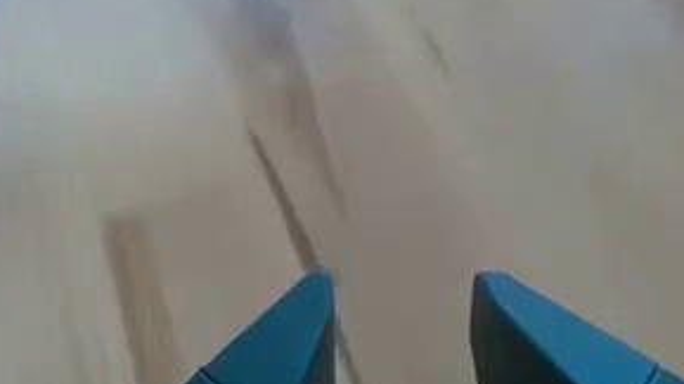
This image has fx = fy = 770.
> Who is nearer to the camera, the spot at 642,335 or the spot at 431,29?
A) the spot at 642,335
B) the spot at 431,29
A
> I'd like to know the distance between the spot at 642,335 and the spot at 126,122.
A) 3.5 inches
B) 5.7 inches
B
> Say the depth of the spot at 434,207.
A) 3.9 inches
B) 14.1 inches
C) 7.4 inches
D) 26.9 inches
C
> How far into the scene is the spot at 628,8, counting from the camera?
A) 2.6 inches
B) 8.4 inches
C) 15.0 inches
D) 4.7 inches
B
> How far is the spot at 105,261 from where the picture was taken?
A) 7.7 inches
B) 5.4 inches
A
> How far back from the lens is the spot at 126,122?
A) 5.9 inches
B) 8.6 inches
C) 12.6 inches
B
